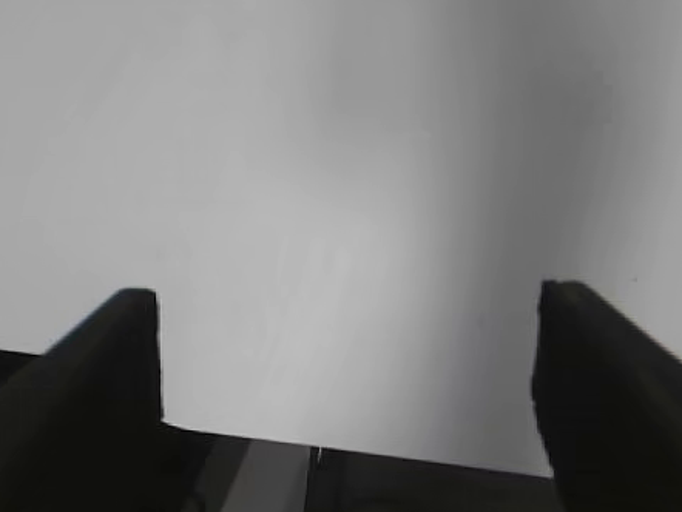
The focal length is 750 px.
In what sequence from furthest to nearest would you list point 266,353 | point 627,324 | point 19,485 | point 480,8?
point 266,353
point 480,8
point 627,324
point 19,485

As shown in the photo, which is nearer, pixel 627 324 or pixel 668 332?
pixel 627 324

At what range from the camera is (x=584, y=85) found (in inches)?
11.38

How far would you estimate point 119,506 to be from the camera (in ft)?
0.353

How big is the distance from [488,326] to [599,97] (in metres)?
0.102

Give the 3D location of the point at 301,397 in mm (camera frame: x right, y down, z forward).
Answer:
(-17, 59, 328)

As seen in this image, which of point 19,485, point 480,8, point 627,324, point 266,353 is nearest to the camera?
point 19,485

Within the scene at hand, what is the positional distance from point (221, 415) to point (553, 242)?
15.7 cm

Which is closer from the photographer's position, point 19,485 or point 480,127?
point 19,485

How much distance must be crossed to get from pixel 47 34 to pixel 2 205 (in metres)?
0.074

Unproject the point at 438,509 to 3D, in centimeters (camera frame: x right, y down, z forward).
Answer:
(13.5, 34.5, 107.7)

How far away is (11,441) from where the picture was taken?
0.080m

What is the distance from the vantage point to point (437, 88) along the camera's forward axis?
11.58 inches

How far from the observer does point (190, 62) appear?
300 mm

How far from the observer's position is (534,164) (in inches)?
11.72

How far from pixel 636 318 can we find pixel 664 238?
0.034 metres

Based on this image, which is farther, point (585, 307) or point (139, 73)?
point (139, 73)

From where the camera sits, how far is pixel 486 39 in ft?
0.946

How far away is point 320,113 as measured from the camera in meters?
0.300

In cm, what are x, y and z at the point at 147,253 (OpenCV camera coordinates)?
(-8.1, -0.1, 31.9)

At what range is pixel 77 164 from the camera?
0.313 m

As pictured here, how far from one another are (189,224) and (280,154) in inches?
1.89

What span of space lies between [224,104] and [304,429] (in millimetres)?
141
